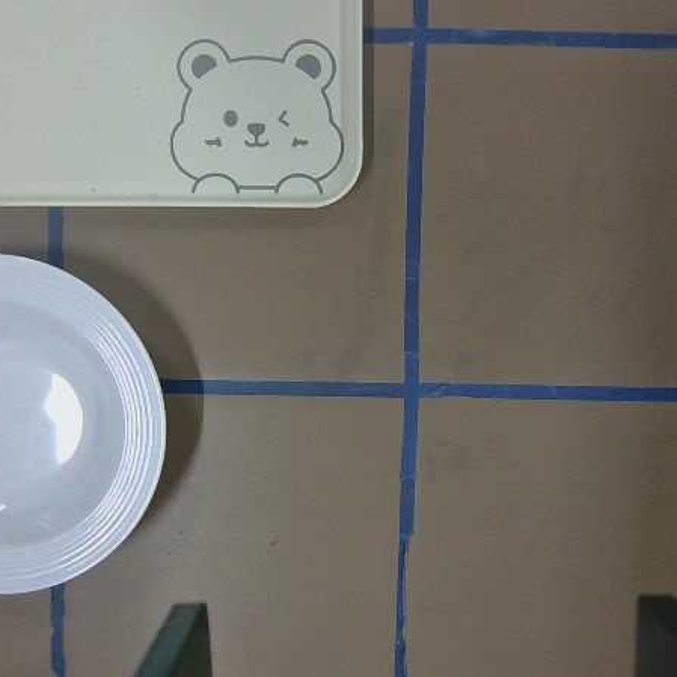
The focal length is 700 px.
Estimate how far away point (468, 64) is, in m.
0.470
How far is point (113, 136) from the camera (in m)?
0.469
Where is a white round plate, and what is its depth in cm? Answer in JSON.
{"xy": [23, 413], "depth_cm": 47.9}
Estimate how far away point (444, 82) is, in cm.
47.1
